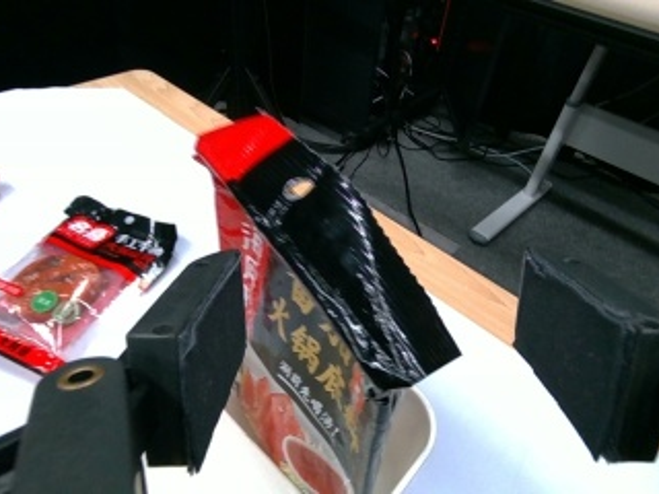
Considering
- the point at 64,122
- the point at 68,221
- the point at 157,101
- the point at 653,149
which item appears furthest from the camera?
the point at 653,149

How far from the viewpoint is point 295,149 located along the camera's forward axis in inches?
6.35

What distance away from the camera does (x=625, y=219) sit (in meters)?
1.626

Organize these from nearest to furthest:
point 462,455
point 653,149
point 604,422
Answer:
point 604,422 → point 462,455 → point 653,149

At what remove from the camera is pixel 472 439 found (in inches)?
12.05

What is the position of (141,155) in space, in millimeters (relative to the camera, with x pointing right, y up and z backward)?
(-210, 102, -504)

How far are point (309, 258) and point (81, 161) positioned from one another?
1.476 feet

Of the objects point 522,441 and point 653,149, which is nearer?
point 522,441

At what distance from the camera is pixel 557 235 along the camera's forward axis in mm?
1526

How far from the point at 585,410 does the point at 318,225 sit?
3.32 inches

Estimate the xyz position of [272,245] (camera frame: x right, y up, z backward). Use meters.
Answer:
(-0.017, 0.000, -0.140)

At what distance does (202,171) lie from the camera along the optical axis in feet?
1.622

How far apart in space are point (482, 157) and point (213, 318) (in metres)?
1.928

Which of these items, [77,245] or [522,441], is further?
[77,245]

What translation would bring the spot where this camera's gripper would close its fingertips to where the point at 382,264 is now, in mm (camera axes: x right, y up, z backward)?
(2, 2, -9)

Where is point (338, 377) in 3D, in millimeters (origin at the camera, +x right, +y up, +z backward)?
(3, -44, -152)

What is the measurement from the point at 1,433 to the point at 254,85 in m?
1.470

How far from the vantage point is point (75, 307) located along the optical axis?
332mm

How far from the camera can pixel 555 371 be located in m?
0.083

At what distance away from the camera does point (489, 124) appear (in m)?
1.998

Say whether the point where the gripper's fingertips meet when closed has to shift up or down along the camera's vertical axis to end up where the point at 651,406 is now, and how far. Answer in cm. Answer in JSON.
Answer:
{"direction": "down", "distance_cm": 1.8}

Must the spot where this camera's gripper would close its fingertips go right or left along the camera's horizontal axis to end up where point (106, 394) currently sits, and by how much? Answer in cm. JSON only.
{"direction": "left", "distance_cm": 4.2}

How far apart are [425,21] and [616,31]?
1110 mm

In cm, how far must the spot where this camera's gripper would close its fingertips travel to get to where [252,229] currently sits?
8.8

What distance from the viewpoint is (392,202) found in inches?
63.23

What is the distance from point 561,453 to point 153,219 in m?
0.375

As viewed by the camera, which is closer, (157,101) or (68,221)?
(68,221)
